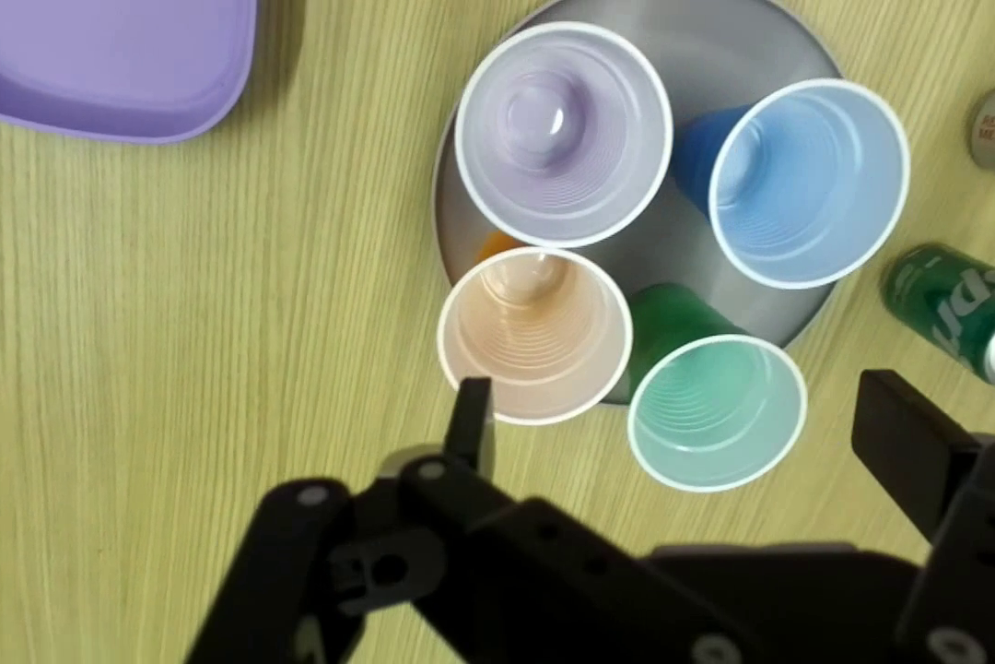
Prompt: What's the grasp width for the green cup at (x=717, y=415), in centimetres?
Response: Roughly 8.6cm.

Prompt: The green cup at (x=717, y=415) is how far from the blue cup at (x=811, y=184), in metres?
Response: Roughly 0.139m.

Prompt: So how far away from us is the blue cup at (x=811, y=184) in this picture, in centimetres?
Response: Roughly 36.7cm.

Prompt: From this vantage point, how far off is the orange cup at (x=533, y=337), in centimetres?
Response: Roughly 39.6cm.

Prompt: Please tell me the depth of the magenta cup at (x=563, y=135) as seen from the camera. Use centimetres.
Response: Roughly 39.7cm.

